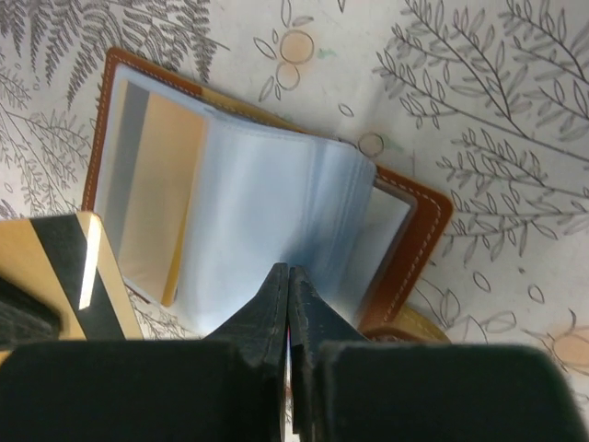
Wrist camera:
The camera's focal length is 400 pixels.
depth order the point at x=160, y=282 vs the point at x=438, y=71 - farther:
The point at x=160, y=282.
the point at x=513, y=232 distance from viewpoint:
12.1 cm.
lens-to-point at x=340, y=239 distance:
14.3 cm.
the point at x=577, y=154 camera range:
11.0 cm.
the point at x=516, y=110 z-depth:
11.4 cm.
